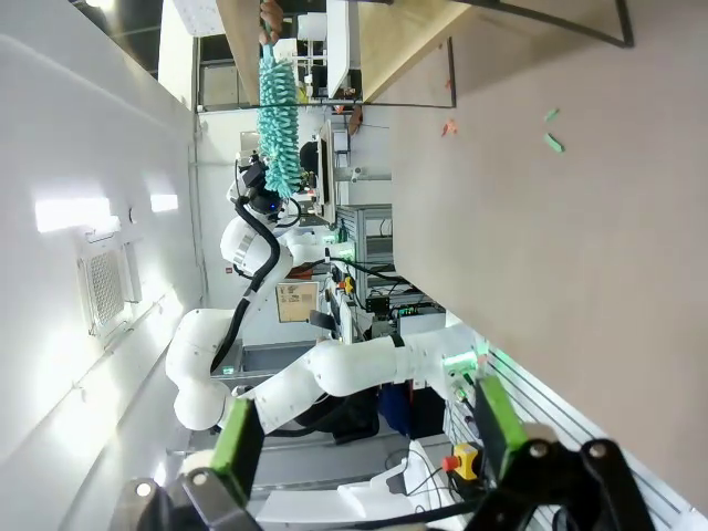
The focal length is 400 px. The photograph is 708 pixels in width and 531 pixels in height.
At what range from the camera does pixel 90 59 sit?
225.8 centimetres

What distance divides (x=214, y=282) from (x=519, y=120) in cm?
629.3

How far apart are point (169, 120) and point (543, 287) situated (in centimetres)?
516.7

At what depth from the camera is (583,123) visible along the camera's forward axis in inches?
13.40

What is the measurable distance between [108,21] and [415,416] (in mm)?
5949

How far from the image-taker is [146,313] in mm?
3585

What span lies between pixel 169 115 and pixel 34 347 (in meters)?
3.742

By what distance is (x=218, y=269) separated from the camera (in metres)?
6.181

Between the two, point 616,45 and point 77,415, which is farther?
point 77,415

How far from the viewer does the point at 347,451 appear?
12.910 ft

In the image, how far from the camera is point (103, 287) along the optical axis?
268.9 cm

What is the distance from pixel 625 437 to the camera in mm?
300

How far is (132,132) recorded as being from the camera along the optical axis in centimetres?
328.9

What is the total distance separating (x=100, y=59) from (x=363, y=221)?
2529mm

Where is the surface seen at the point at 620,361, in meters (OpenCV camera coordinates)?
(0.255, 0.085, 0.317)

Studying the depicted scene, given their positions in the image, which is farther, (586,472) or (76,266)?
(76,266)

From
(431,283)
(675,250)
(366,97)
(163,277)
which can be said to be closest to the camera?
(675,250)

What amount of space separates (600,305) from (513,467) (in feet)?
1.040

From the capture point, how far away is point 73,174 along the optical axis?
2.254 m

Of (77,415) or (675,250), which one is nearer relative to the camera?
(675,250)

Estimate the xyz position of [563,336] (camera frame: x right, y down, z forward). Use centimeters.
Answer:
(23.9, 7.3, 40.7)

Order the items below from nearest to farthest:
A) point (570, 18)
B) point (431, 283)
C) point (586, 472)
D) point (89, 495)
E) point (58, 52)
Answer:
point (586, 472) → point (570, 18) → point (431, 283) → point (58, 52) → point (89, 495)

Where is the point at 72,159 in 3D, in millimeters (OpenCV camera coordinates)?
(-1968, -792, 2224)
